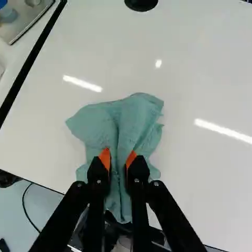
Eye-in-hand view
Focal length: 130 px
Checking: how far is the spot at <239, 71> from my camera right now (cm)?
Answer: About 29.3 centimeters.
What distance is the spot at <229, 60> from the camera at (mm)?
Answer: About 299 millimeters.
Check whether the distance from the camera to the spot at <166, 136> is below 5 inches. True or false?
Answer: False.
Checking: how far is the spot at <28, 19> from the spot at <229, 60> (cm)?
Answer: Approximately 55.8 centimeters.
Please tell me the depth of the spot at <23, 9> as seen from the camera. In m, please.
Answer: The camera is 0.369 meters from the spot at <23, 9>.
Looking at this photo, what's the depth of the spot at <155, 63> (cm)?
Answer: The spot at <155, 63> sits about 28.8 centimeters away.
